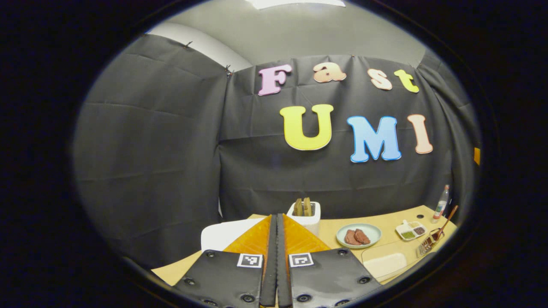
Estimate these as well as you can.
Does the spot at pixel (305, 134) fall at a range of less than 41 cm from the camera? (Y/N) -> N.
Identify whichever of the spot at pixel (258, 131) and the small plate seen at (372, 231) lies farther from the camera. -> The spot at pixel (258, 131).
Please report the distance between the lens and the spot at pixel (170, 182). -> ~68.4 cm.
Is distance camera to the spot at pixel (281, 115) smaller than 200 cm? (Y/N) -> Y.
